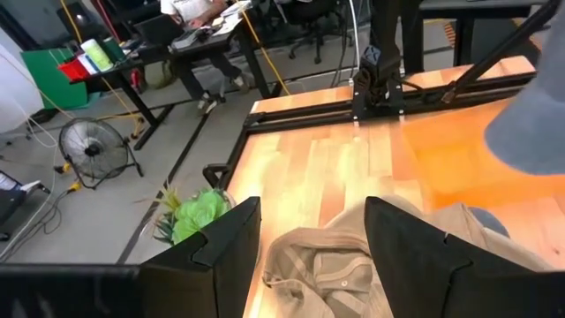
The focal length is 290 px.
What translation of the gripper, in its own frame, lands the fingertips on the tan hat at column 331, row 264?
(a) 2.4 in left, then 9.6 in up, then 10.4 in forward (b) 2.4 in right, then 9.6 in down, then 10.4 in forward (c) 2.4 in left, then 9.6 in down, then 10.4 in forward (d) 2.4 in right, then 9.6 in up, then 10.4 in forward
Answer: b
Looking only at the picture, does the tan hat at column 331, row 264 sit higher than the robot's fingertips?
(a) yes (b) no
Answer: b
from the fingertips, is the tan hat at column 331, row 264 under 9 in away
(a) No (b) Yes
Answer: a
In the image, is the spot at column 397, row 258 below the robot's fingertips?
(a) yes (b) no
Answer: a
